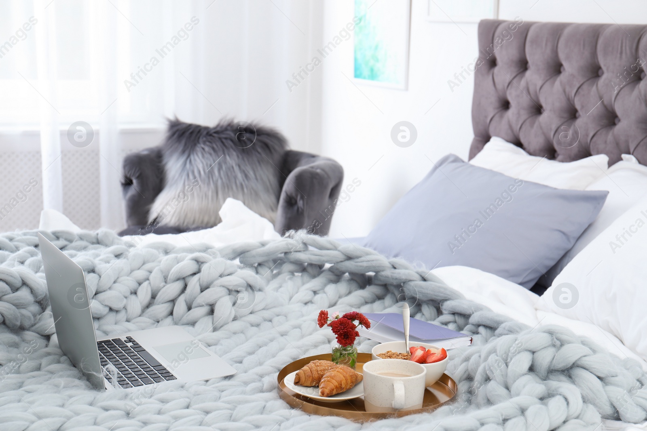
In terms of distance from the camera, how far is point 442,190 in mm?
1870

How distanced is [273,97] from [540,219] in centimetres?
239

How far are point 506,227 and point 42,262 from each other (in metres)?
1.16

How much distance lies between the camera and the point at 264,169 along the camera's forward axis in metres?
2.86

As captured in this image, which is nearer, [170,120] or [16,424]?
[16,424]

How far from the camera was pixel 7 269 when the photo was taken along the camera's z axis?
102 cm

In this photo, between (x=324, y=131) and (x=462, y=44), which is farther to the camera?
(x=324, y=131)

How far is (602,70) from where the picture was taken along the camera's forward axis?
5.75 ft

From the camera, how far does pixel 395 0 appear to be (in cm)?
282

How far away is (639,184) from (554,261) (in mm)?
289

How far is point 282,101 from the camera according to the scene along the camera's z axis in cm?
369

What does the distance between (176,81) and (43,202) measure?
3.29 feet

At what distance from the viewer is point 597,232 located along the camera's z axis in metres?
1.56

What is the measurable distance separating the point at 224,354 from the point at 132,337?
177 millimetres

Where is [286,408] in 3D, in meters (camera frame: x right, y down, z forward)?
(-0.05, 0.27, 0.84)

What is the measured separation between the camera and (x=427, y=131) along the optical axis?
2686 millimetres

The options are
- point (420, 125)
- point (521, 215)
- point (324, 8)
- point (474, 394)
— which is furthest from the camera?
point (324, 8)

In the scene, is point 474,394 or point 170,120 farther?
point 170,120

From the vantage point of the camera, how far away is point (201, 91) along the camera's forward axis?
3518 millimetres

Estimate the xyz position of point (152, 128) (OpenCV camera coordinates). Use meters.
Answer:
(-1.00, -0.51, 3.45)

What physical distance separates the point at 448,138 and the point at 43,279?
1852mm

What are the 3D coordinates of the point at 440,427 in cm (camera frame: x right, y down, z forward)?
(15, 27, 74)

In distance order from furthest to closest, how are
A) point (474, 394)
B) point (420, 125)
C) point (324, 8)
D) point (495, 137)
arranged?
point (324, 8)
point (420, 125)
point (495, 137)
point (474, 394)
